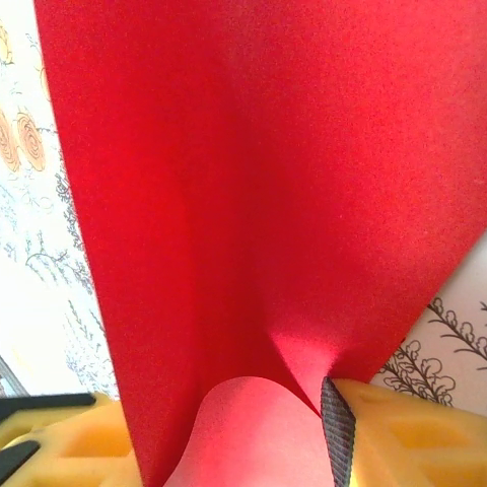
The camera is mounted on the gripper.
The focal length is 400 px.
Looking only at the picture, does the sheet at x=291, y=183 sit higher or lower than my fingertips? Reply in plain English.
The sheet at x=291, y=183 is higher in the picture.

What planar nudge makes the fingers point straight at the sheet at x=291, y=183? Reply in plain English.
Needs 0.2 inches to the right and 2.0 inches up to point at the sheet at x=291, y=183.

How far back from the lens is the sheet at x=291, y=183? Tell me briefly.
3.0 inches, roughly.

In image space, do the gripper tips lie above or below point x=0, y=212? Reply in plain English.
The gripper tips appear below point x=0, y=212 in the shot.

